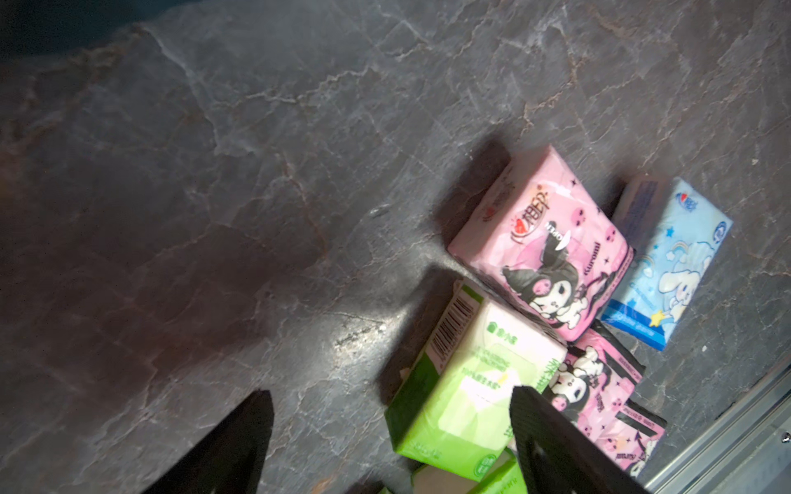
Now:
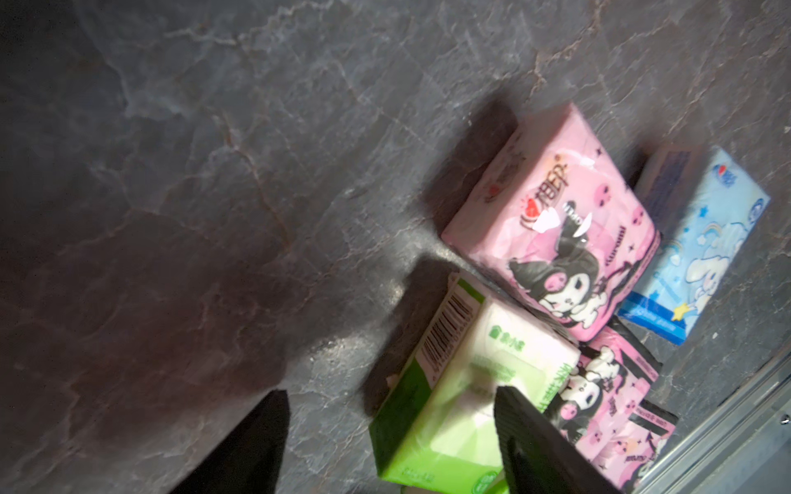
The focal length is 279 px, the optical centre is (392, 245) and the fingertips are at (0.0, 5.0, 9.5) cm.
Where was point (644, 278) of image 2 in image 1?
[621, 288]
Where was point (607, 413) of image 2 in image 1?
[595, 409]
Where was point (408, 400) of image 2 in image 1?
[419, 386]
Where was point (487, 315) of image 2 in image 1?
[485, 312]
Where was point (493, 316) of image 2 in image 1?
[490, 314]
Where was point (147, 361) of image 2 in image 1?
[210, 344]
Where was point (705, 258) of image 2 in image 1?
[675, 272]
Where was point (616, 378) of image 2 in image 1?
[601, 375]
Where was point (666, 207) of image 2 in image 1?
[640, 227]
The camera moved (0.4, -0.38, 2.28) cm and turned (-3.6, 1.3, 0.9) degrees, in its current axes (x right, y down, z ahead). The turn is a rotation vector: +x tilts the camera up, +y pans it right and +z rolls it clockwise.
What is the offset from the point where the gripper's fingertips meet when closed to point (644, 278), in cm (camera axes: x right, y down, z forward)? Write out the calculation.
Same point in image 1: (621, 288)
Lens distortion: small
Corrected for the turn = (621, 288) rotated by (3.6, -1.3, -0.9) degrees = (610, 266)
Disparity in x = 610 - 644 = -34 px
Pixels from centre = 610 - 392 = 218 px
Depth = (focal length * move right - pixels from centre * move ahead) / disparity = (279 * 0.4 - 218 * 2.28) / (-34) = (111.6 - 497.04) / (-34) = -385.44 / (-34) = 11.3 cm
Right of the camera = (x - centre x) * depth / focal length = (644 - 392) * 11.3 / 279 = 10.2 cm
Down from the camera = (y - centre y) * depth / focal length = (278 - 245) * 11.3 / 279 = 1.3 cm
Offset = (right, down, depth) - fingertips = (10.2, 1.3, 11.3) - (0.0, 5.0, 9.5) = (10.2, -3.7, 1.8) cm
Between the fingers? no
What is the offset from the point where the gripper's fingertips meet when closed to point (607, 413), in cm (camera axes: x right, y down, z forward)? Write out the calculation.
Same point in image 1: (595, 409)
Lens distortion: small
Corrected for the turn = (595, 409) rotated by (3.6, -1.3, -0.9) degrees = (581, 381)
Disparity in y = 381 - 413 = -32 px
Pixels from centre = 381 - 245 = 136 px
Depth = (focal length * move down - pixels from centre * move ahead) / disparity = (279 * (-0.38) - 136 * 2.28) / (-32) = (-106.02 - 310.08) / (-32) = -416.1 / (-32) = 13.0 cm
Right of the camera: about 10.1 cm
Down from the camera: about 7.4 cm
Offset = (right, down, depth) - fingertips = (10.1, 7.4, 13.0) - (0.0, 5.0, 9.5) = (10.1, 2.4, 3.5) cm
Between the fingers? no
